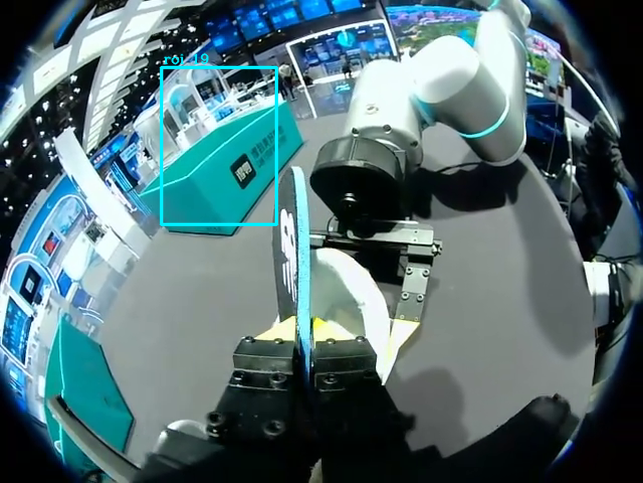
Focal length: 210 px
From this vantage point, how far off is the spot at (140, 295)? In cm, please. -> 36.0
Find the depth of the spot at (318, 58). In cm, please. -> 421.8
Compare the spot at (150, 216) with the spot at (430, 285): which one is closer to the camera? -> spot at (430, 285)
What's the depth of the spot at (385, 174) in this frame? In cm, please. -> 13.0
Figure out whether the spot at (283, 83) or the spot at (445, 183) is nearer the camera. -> spot at (445, 183)
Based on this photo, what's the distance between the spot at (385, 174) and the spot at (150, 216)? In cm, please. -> 470.7
